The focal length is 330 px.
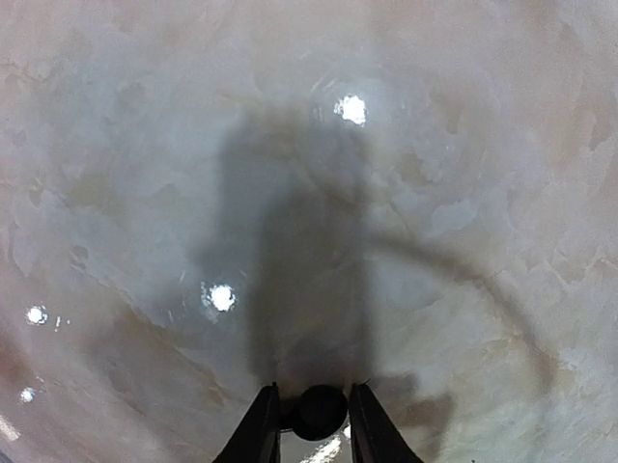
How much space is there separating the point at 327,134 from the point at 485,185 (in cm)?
4.3

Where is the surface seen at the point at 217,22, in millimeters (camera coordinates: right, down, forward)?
(-24, -53, 71)

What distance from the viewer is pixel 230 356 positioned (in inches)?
3.65

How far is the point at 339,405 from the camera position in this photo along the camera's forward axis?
0.094 meters

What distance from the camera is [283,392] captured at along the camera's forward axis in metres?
0.095

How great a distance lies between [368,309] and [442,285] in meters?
0.022

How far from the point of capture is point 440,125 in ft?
0.247

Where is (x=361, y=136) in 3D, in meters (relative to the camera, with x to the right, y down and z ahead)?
(0.012, -0.023, 0.077)

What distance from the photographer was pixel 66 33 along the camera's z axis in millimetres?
71

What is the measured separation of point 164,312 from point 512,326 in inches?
4.23

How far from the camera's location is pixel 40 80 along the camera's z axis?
0.074 m

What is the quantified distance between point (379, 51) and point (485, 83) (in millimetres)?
29

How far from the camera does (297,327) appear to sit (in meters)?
0.089

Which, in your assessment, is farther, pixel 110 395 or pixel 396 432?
pixel 110 395

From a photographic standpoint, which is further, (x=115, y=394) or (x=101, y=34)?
(x=115, y=394)

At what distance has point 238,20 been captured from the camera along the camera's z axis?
0.232 ft

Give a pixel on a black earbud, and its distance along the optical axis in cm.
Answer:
[319,413], 9.3 cm

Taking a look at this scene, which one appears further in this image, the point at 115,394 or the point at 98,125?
the point at 115,394
